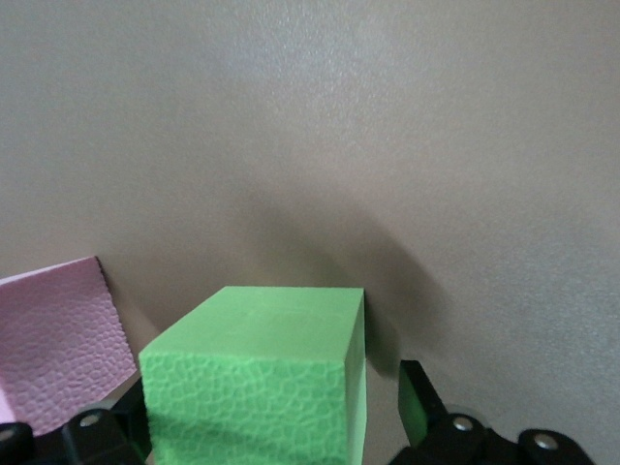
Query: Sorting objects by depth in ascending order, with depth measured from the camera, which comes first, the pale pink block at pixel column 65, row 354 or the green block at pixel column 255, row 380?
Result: The green block.
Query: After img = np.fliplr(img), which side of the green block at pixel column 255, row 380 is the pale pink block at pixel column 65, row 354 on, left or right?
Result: Right.
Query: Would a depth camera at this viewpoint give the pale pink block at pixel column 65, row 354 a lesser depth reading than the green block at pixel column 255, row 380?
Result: No.
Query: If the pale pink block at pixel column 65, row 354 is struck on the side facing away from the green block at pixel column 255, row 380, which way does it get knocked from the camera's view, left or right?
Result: Right.
